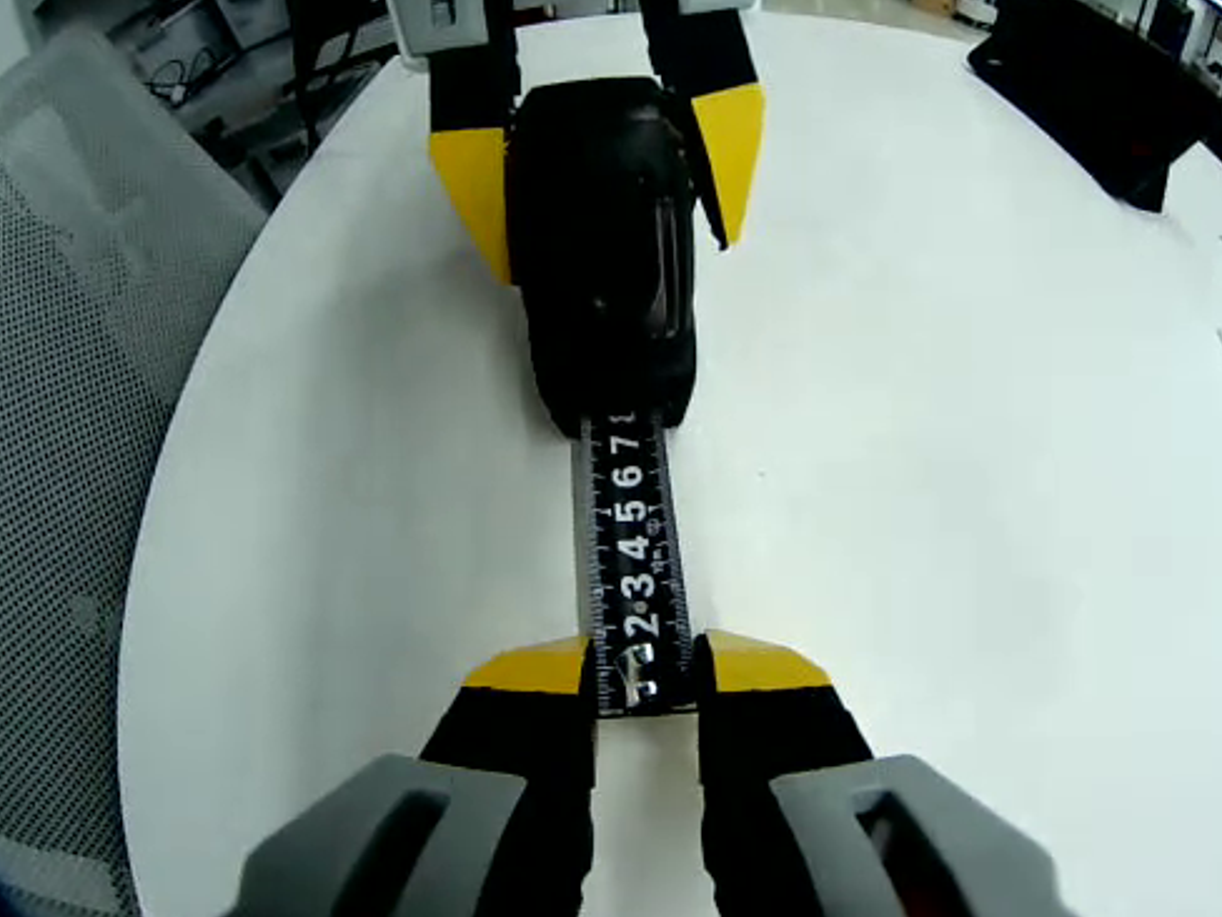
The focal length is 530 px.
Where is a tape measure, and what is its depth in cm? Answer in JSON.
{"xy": [642, 640], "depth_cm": 11.5}
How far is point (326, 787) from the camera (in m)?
0.10
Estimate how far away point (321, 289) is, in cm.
21.0
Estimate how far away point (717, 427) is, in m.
0.16
